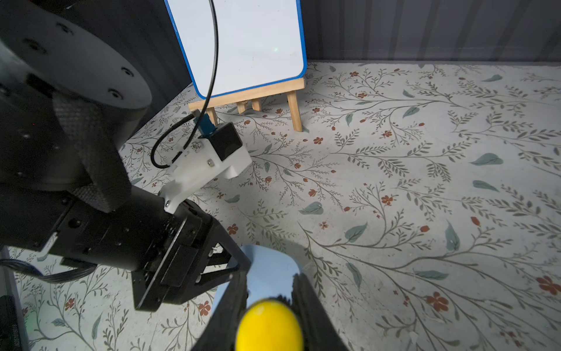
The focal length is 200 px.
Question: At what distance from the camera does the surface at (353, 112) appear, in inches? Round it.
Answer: 14

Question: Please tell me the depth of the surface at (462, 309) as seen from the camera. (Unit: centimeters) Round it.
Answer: 18

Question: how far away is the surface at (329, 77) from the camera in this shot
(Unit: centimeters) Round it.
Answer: 45

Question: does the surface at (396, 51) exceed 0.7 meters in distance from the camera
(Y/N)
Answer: N.

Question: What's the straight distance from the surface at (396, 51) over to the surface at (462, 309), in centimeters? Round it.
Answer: 45

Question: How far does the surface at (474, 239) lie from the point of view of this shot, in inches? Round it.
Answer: 8

